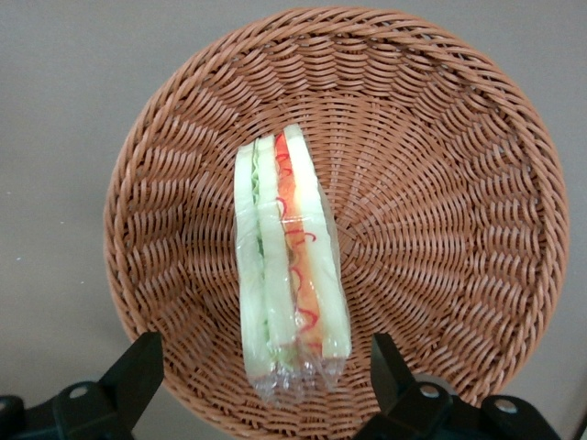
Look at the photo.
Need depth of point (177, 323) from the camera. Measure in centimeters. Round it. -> The depth is 26 centimeters.
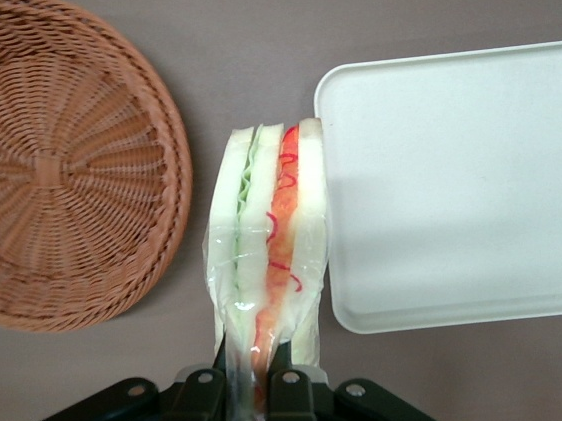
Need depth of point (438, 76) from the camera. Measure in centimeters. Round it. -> The depth is 37 centimeters.
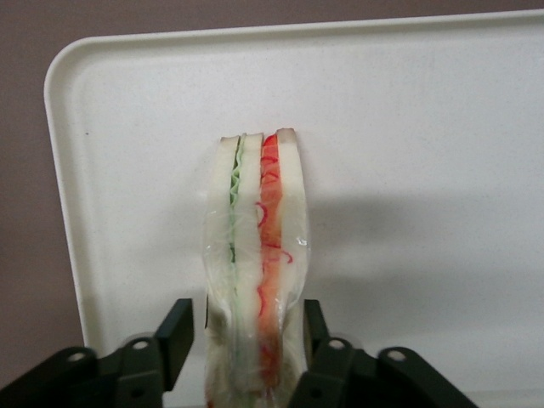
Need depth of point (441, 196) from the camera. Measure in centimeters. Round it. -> The depth is 21 centimeters.
